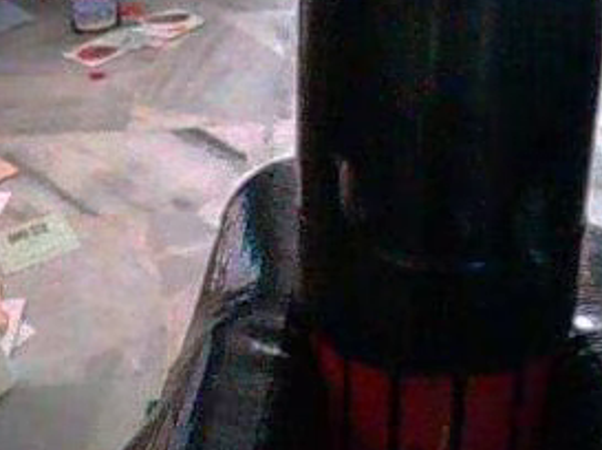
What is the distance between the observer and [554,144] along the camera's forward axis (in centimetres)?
6.3

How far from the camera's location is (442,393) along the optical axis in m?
0.07

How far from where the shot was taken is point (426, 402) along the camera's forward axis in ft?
0.22

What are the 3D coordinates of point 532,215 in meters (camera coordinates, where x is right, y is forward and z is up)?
(0.016, 0.063, 0.001)

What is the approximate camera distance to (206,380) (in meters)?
0.07

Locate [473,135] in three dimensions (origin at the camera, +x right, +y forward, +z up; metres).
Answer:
(0.012, 0.061, 0.006)

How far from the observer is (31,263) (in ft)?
4.76

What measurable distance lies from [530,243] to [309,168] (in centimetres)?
1.7

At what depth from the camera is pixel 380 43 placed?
0.200 ft

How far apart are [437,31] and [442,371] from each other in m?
0.03

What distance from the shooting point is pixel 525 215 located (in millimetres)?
63

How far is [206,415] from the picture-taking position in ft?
0.21

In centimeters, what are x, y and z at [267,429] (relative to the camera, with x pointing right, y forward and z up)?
(-0.2, 6.6, -1.5)

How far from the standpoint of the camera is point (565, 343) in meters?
0.07

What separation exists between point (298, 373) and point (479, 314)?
0.01 meters
